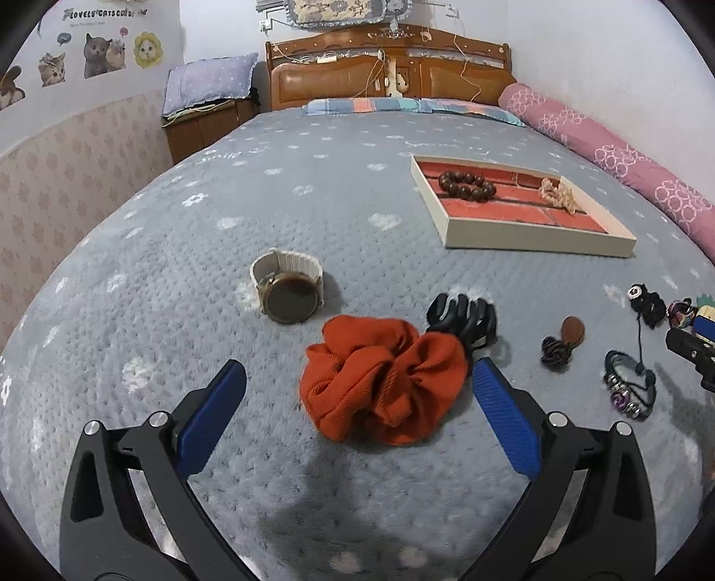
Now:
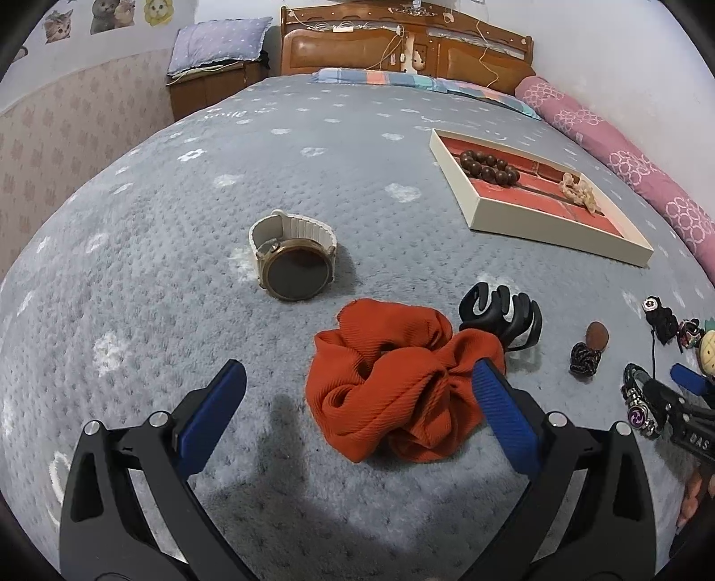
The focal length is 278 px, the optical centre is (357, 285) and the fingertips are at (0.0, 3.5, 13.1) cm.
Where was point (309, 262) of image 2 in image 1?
[303, 290]
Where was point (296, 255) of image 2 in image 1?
[290, 285]
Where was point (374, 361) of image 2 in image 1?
[345, 360]
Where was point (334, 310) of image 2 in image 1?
[324, 328]
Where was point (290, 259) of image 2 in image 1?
[286, 289]
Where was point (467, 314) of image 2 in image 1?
[434, 321]
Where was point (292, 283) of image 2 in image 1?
[288, 308]
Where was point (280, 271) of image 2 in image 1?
[278, 299]
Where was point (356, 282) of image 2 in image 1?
[342, 304]
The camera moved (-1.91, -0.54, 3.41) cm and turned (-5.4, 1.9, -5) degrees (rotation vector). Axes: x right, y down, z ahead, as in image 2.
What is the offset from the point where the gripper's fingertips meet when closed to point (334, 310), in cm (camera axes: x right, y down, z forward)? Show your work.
In image 1: (324, 328)
Lens distortion: small
Without the rotation = (324, 328) rotated by (5.4, -1.9, 5) degrees = (313, 298)
Parallax in x = 313 - 334 = -21 px
Pixels from centre = 313 - 357 = -44 px
Depth = (focal length * move right - pixels from centre * move ahead) / parallax = (278 * (-1.91) - (-44) * 3.41) / (-21) = (-530.98 - (-150.04)) / (-21) = -380.94 / (-21) = 18.1 cm
Right of the camera = (x - centre x) * depth / focal length = (334 - 357) * 18.1 / 278 = -1.5 cm
Down from the camera = (y - centre y) * depth / focal length = (310 - 285) * 18.1 / 278 = 1.6 cm
Offset = (right, down, depth) - fingertips = (-1.5, 1.6, 18.1) - (0.0, 3.5, 13.1) = (-1.5, -1.9, 5.0) cm
Between the fingers? no
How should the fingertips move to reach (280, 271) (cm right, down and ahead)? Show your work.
In image 1: (278, 299)
Lens distortion: too large to triangulate
Depth ~ 15.8 cm
Right of the camera = (x - centre x) * depth / focal length = (280 - 357) * 15.8 / 278 = -4.4 cm
Down from the camera = (y - centre y) * depth / focal length = (271 - 285) * 15.8 / 278 = -0.8 cm
Offset = (right, down, depth) - fingertips = (-4.4, -0.8, 15.8) - (0.0, 3.5, 13.1) = (-4.4, -4.3, 2.7) cm
Between the fingers? no
